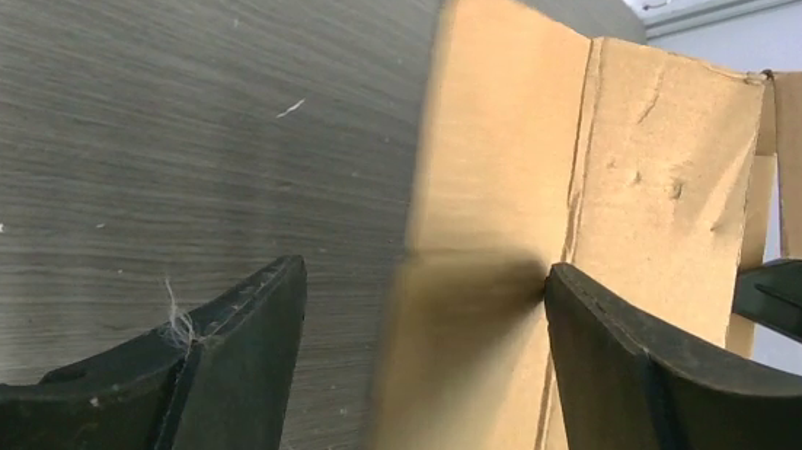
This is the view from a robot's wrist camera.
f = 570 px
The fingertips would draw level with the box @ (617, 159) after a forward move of 1 in.
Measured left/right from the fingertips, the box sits 2 in to the right.
